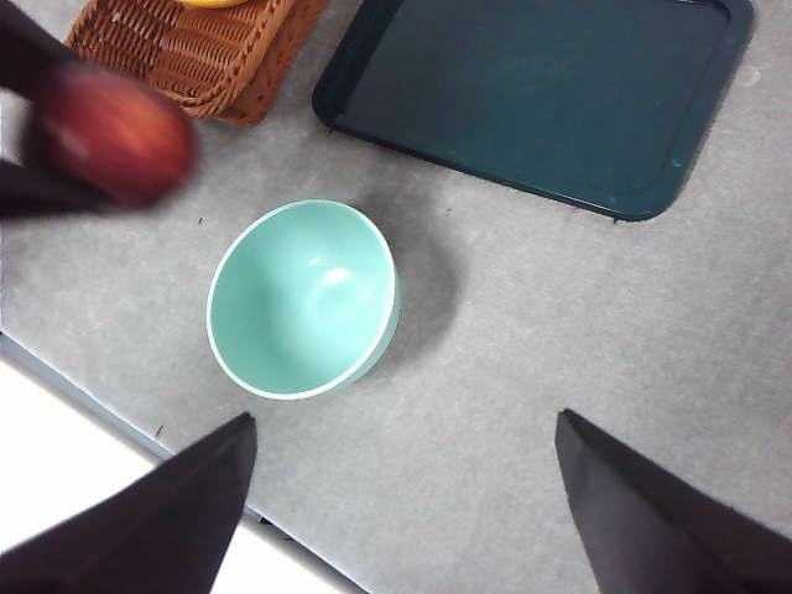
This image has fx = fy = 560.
In the gripper's own frame, the dark teal tray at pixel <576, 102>'s up/down displacement from the approach line is 6 cm up.
The axial distance from the jaws to the dark teal tray is 28 cm.
The remaining forward travel before the fingers are even with the teal bowl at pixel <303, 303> is 24 cm.
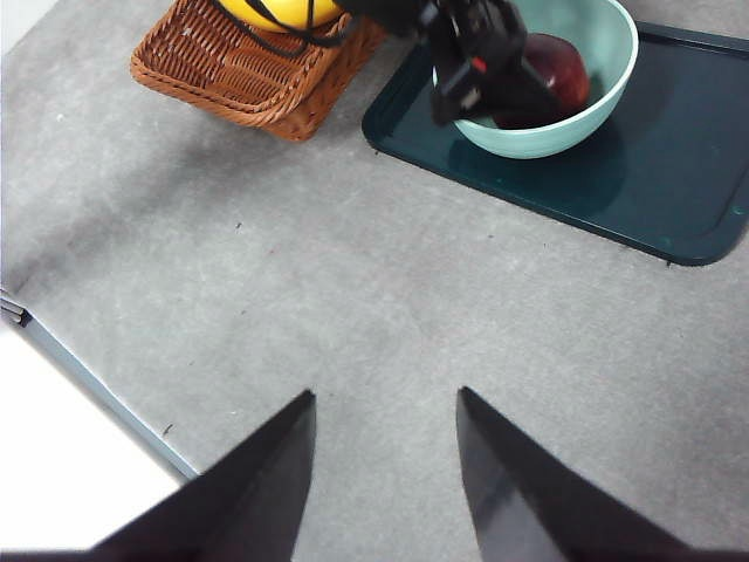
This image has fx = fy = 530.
In the gripper's own frame, the dark teal tray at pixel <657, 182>'s up/down displacement from the approach line is 1 cm up.
The axial distance from the jaws to the dark teal tray is 22 cm.
The remaining forward travel before the fingers are even with the teal bowl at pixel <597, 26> is 26 cm.
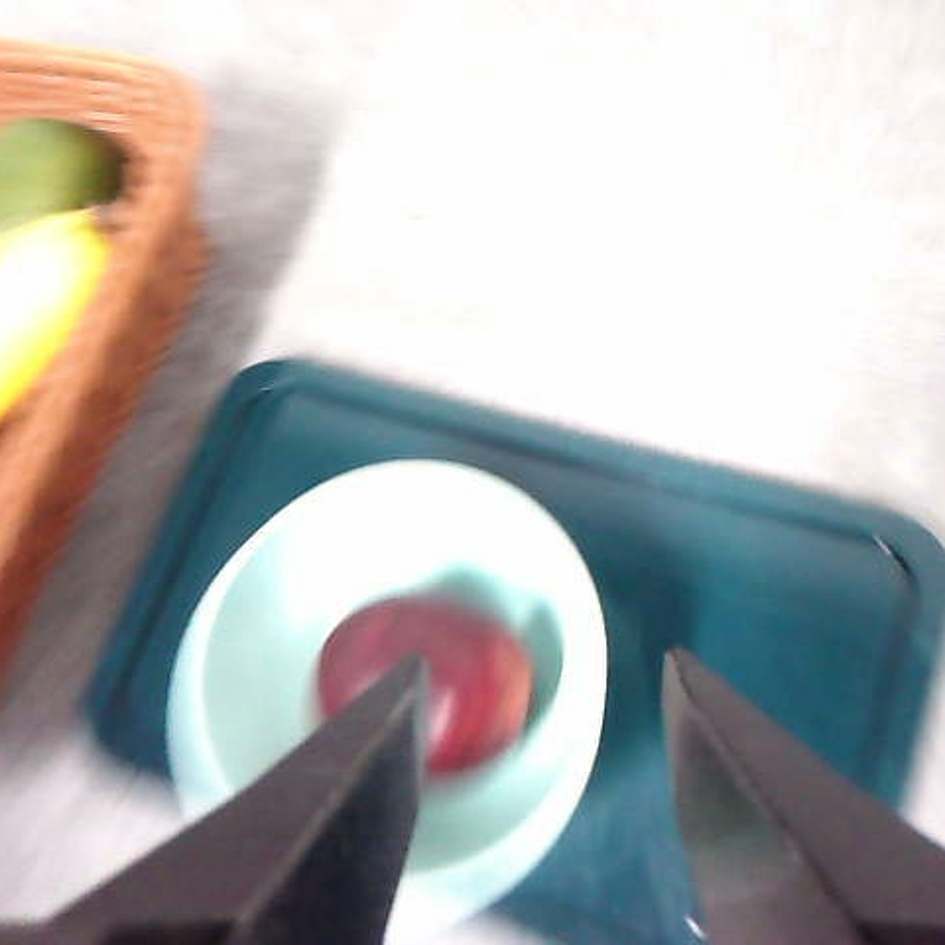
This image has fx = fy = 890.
The axial distance from the jaws to the dark teal tray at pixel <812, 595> is 14 cm.
The remaining forward travel before the fingers are even with the bowl at pixel <404, 526> is 15 cm.
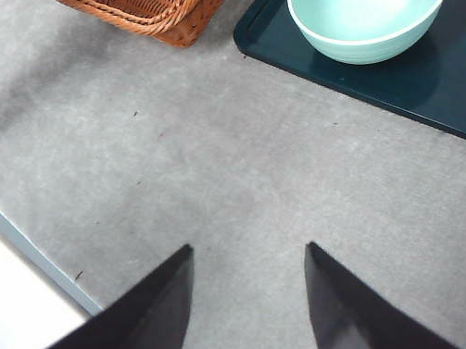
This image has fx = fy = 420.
The axial distance from the jaws to the dark tray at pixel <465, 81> is 22 cm.
